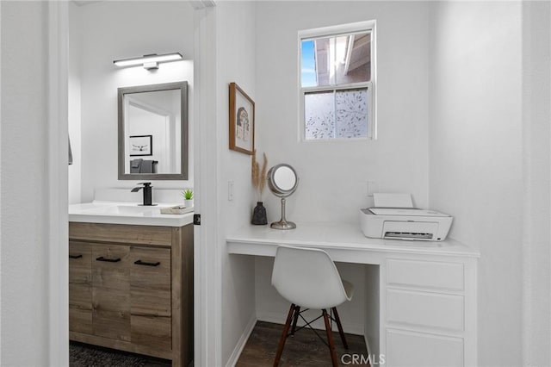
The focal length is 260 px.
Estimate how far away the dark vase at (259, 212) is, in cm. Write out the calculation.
Edges: (259, 201), (259, 225)
True size ≈ 19.0 cm
Size in the image = 225 − 201 = 24 px
Depth = focal length × true size ÷ size in the image = 260 × 19.0 ÷ 24 = 205.8 cm
